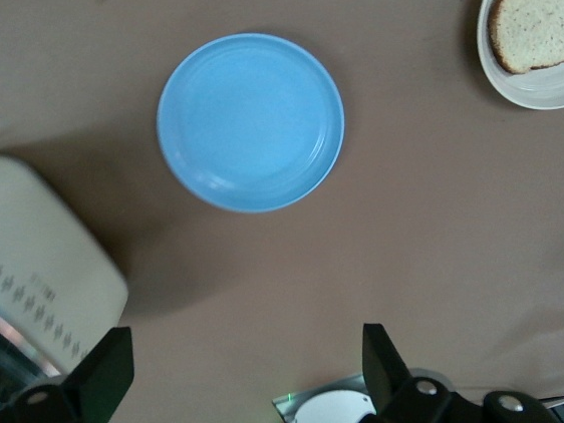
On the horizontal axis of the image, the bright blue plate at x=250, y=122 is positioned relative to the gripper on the left.
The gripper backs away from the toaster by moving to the right.
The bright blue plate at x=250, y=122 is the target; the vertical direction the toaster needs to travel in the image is up.
